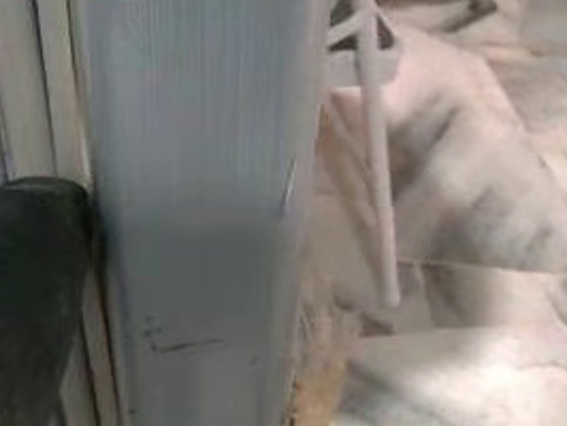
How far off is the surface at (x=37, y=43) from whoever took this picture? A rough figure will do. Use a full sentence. The depth of the surface at (x=37, y=43) is 10 cm.
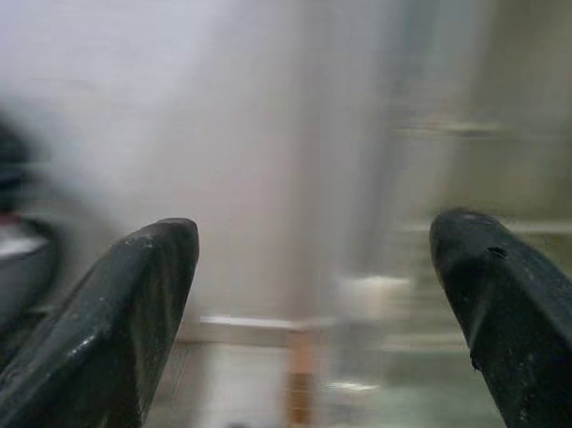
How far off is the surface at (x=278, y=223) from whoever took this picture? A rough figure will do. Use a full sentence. The depth of the surface at (x=278, y=223) is 82 cm.
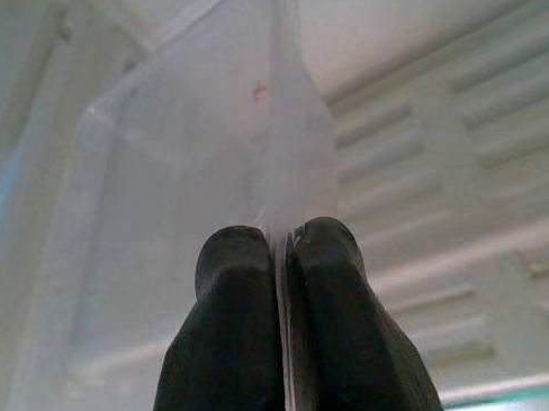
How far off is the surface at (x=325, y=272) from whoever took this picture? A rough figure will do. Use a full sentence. The depth of the surface at (x=325, y=272) is 8 cm.
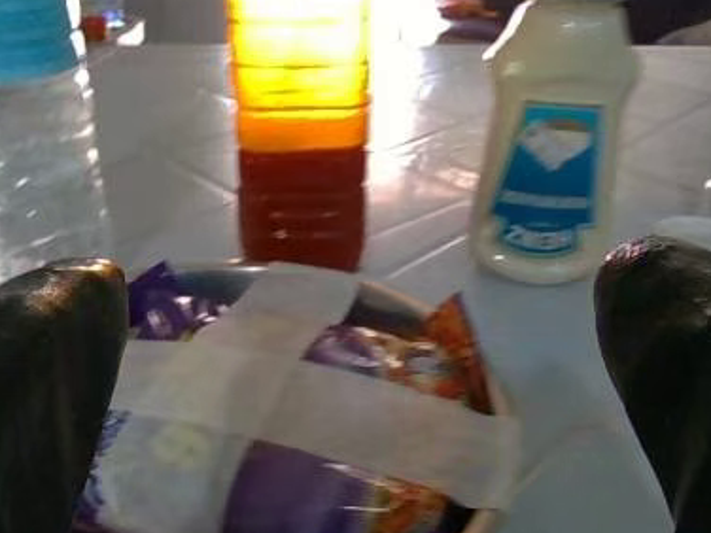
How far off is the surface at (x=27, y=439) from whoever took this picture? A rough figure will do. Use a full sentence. The depth of the surface at (x=27, y=439) is 7 cm.
